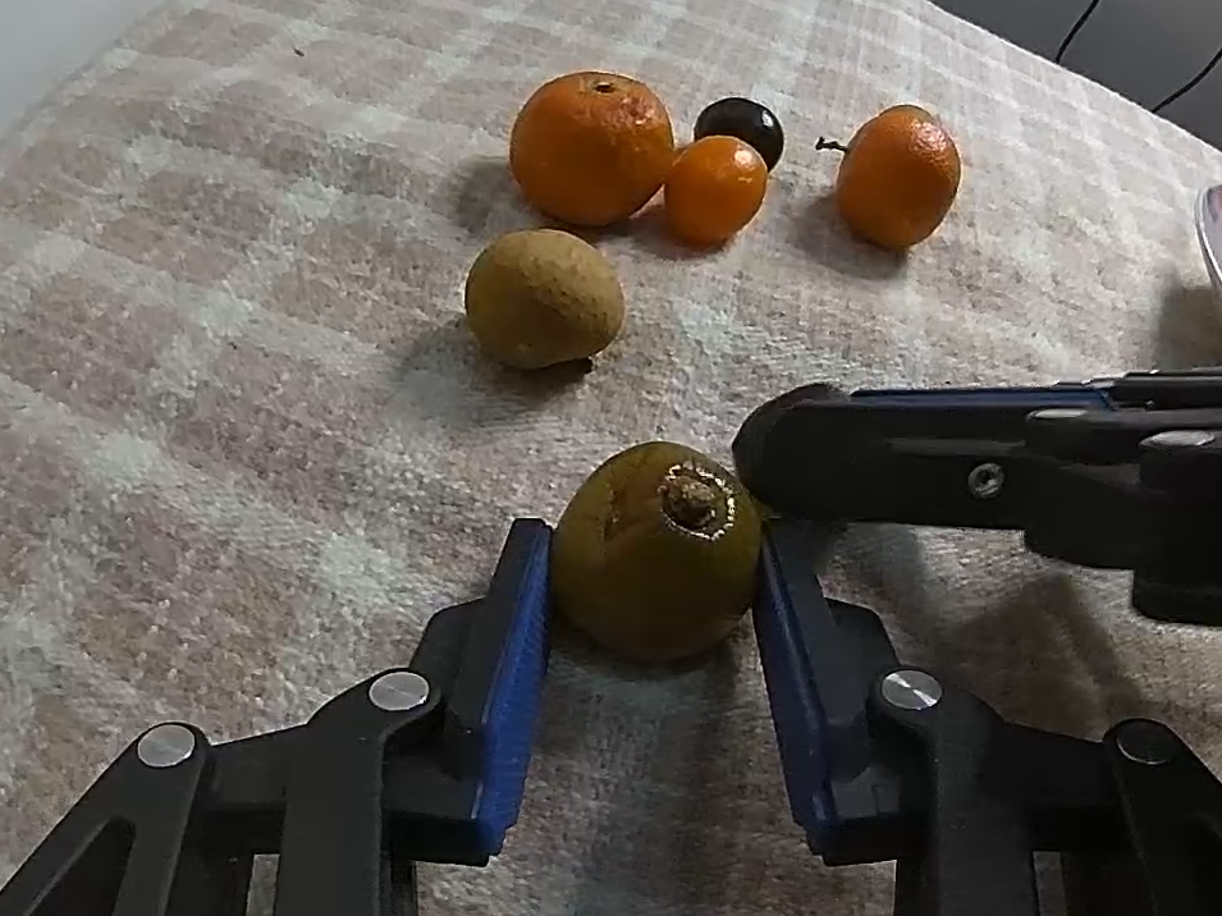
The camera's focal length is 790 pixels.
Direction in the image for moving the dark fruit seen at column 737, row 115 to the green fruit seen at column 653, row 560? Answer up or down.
down

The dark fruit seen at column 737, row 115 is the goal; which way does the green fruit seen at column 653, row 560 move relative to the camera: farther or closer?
farther

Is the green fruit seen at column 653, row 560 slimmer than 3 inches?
yes

